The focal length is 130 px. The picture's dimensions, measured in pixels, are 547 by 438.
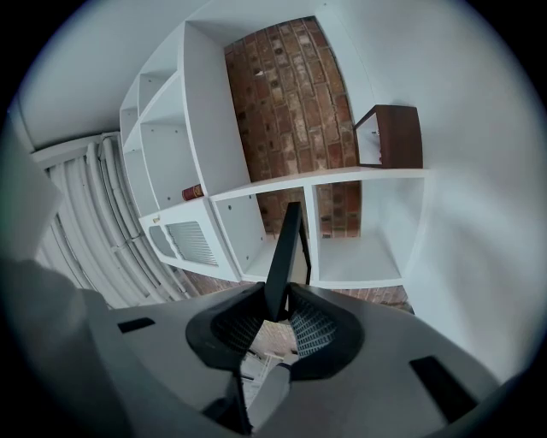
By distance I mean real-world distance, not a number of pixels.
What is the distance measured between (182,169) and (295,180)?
586 mm

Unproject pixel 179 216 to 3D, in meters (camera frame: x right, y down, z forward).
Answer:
(-0.320, -0.004, 0.371)

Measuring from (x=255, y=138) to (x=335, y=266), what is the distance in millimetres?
581

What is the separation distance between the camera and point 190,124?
9.82 inches

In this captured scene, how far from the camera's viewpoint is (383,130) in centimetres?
17.1

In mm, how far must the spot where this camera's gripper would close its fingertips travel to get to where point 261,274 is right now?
314

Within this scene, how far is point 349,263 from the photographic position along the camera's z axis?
0.345 m

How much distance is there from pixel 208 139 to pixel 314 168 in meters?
0.389

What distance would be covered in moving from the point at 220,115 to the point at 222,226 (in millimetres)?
377

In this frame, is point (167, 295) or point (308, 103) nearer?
point (308, 103)

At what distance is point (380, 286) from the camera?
10.34 inches

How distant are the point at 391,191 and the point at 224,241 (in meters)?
0.518

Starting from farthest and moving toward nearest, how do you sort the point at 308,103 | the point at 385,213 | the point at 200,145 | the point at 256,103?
the point at 256,103
the point at 308,103
the point at 385,213
the point at 200,145

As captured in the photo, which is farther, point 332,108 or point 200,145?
point 332,108

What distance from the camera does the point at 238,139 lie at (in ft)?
1.477

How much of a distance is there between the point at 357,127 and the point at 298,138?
225mm

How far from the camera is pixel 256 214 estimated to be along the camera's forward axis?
0.521m

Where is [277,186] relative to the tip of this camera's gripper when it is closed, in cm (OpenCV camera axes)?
(1.1, -11.6, 14.3)

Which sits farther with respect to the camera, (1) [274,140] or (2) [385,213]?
(1) [274,140]

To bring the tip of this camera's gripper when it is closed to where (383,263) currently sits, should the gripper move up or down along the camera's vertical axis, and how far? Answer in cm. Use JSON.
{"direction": "down", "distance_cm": 8.1}

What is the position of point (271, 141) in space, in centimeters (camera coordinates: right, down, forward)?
(-1.7, -31.9, 49.3)

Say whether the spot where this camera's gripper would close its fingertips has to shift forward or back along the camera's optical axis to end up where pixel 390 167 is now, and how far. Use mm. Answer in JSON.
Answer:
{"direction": "forward", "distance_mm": 84}

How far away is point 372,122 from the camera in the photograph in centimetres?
21.9

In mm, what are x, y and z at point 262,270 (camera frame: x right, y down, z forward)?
(-41, 174, 405)

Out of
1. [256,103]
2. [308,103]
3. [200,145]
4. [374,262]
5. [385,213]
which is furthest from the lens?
[256,103]

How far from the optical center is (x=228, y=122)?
394 mm

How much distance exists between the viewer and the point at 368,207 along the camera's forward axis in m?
0.403
